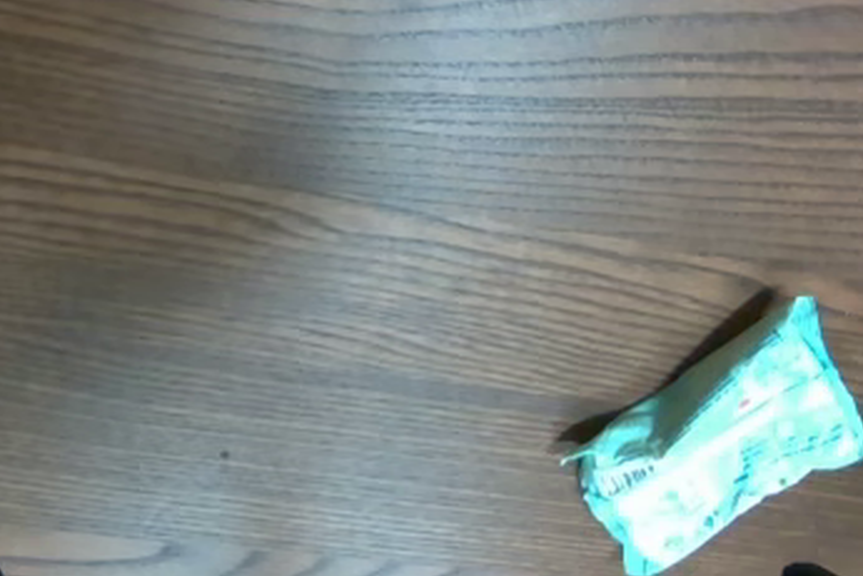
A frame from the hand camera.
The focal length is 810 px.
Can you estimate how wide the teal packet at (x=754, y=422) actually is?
0.065 m.
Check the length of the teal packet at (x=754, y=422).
0.117 m.
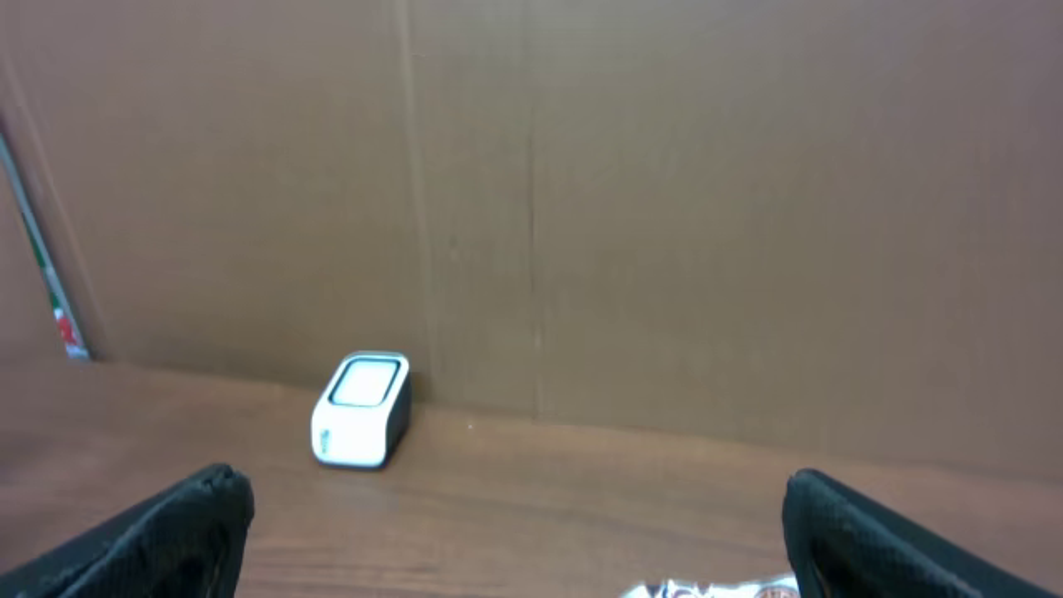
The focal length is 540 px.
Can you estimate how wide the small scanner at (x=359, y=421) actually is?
0.109 m.
